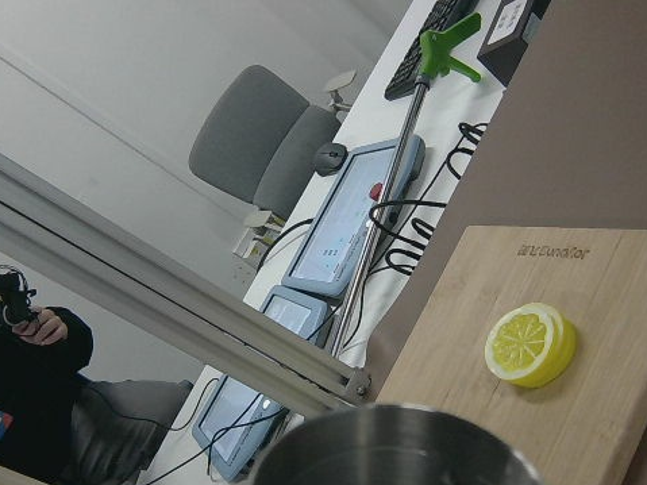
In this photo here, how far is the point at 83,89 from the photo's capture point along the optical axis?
232.4 centimetres

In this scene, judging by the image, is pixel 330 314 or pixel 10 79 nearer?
pixel 330 314

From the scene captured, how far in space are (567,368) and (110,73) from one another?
2284 mm

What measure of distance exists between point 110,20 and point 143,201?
67.9cm

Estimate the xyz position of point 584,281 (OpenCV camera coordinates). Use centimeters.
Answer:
(18.9, 2.8, 45.2)

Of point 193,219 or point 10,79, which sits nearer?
point 10,79

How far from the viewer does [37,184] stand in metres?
0.473

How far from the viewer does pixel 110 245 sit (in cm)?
49.7

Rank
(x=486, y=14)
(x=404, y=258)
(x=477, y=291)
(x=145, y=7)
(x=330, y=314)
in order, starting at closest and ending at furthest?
(x=477, y=291) < (x=404, y=258) < (x=330, y=314) < (x=486, y=14) < (x=145, y=7)

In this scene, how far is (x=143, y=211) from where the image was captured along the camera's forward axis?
7.942ft

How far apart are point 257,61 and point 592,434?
246.2 cm

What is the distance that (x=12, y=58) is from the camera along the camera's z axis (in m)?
2.218

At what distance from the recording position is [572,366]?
1.377ft

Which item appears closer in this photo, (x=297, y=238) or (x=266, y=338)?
(x=266, y=338)

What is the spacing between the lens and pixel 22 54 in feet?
7.328

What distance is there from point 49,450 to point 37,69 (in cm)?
143.2

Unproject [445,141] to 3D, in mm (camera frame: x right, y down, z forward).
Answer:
(190, -159, 988)

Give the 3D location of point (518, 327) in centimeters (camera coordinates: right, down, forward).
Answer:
(14.0, 6.2, 45.1)

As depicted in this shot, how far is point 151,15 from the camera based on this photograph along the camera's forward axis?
2.441m

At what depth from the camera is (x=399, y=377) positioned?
21.93 inches

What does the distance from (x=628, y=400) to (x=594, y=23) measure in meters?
0.439

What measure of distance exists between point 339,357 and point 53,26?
197.6 cm

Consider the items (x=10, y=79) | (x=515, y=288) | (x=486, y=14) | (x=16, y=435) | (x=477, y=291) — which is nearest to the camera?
(x=515, y=288)
